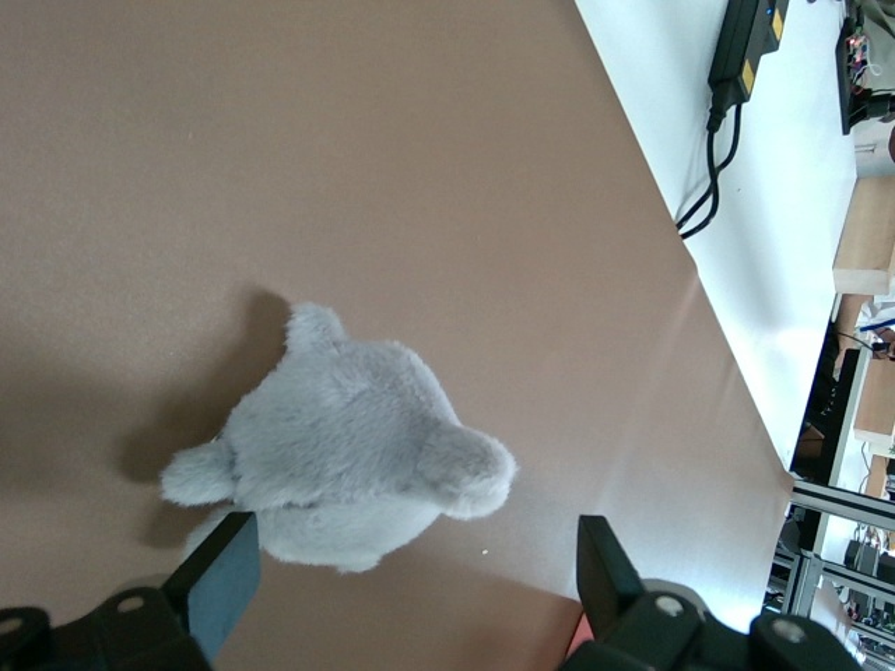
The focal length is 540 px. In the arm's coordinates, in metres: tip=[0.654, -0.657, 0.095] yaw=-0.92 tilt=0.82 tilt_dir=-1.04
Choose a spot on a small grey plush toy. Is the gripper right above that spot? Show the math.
Small grey plush toy: at (350, 450)
Spot straight below the gripper: (340, 505)
Offset right in the image ≈ 0.006 m
Offset up in the image ≈ 0.018 m
Image right, in the arm's axes = (cos(yaw), sin(yaw)) = (cos(-0.92), sin(-0.92)) = (0.606, -0.796)
Image up, in the arm's axes = (-sin(yaw), cos(yaw)) = (0.796, 0.606)
Move = offset right · image right + offset up · image up = 0.006 · (0.606, -0.796) + 0.018 · (0.796, 0.606) = (0.018, 0.006) m
Target = tip + move = (0.654, -0.657) + (0.018, 0.006) = (0.672, -0.651) m
Length of the move = √(0.018² + 0.006²) = 0.019 m
Lined up (within 0.02 m)? 0.019 < 0.02, so yes
